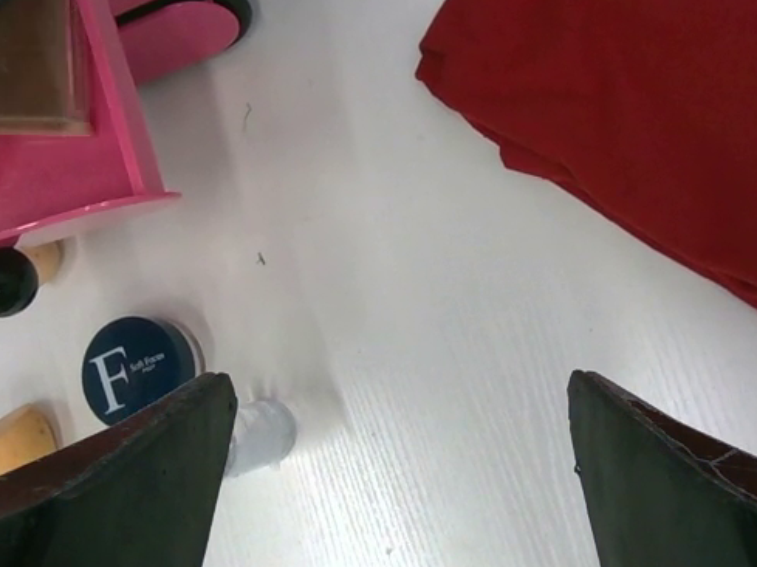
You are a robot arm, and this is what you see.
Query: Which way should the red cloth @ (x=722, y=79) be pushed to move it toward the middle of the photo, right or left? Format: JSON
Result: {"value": "left"}
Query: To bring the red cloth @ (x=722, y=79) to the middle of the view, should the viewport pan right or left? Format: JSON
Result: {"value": "right"}
